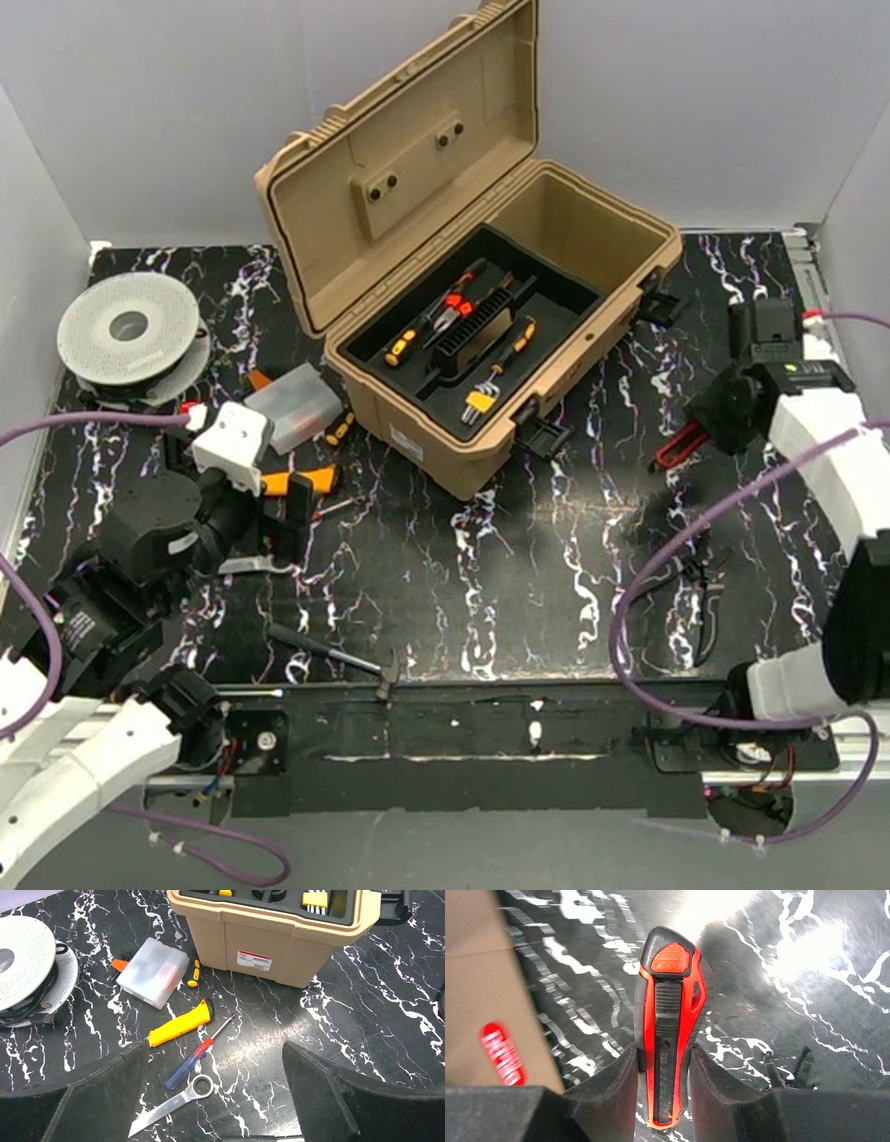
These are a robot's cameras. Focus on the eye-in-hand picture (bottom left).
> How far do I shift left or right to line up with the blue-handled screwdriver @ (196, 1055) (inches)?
My estimate is 1.3 in to the left.
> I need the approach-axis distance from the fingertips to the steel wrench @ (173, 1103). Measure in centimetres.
4.0 cm forward.
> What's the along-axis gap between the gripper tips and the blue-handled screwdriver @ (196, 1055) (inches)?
About 4.2 in, forward only.
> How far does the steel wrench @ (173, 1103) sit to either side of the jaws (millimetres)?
About 67 mm to the left, I think.
